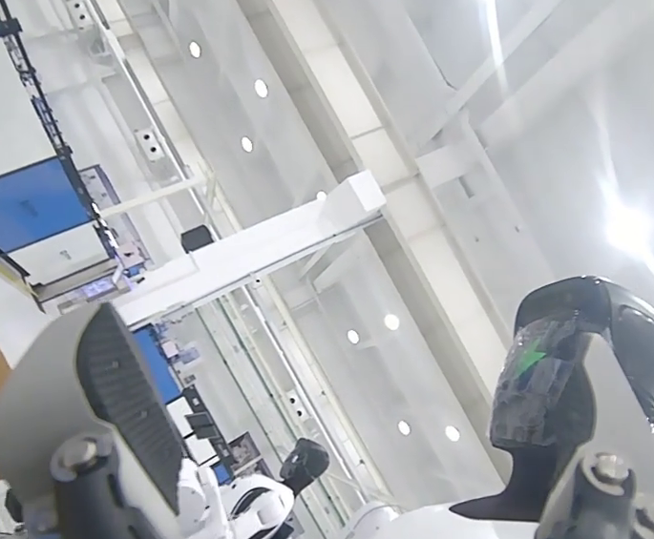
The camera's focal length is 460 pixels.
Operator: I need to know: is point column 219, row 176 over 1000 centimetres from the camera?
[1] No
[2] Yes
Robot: [1] No
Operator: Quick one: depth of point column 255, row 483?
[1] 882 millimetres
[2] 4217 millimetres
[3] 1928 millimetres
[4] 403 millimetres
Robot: [3] 1928 millimetres
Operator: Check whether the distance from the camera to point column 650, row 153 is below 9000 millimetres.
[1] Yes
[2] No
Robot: [1] Yes
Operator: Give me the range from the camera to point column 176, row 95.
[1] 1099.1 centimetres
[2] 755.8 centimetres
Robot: [2] 755.8 centimetres
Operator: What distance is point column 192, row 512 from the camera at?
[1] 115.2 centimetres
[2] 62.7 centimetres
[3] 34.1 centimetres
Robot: [2] 62.7 centimetres
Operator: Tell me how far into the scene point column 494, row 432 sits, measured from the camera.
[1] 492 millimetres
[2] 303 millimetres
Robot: [1] 492 millimetres
